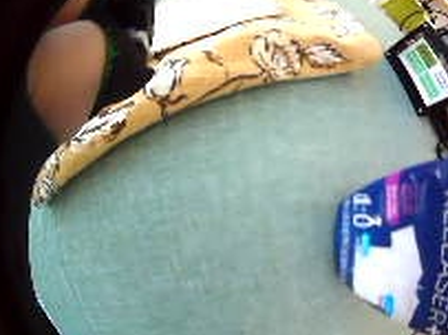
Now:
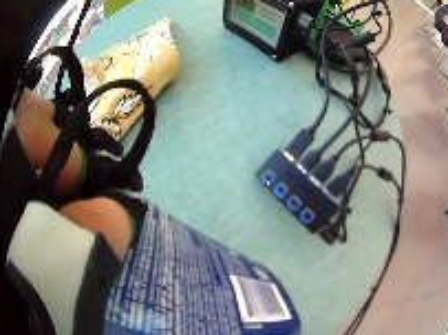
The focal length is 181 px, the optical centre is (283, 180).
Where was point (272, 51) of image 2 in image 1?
[421, 105]
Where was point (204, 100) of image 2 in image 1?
[378, 116]
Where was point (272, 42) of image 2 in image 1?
[427, 100]
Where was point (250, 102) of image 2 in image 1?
[406, 141]
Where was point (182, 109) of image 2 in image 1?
[360, 110]
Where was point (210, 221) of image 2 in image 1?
hidden
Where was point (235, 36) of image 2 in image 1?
[392, 71]
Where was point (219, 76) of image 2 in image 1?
[387, 101]
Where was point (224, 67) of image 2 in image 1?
[389, 95]
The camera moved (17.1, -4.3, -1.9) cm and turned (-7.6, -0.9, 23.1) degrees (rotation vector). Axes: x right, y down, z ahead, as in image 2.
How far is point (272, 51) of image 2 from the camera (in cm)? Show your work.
Match in image 1: (421, 105)
Lens distortion: too large to triangulate
Estimated depth ≈ 20.9 cm
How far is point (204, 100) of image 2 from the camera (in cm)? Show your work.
Match in image 1: (378, 116)
Lens distortion: too large to triangulate
Estimated depth ≈ 19.5 cm
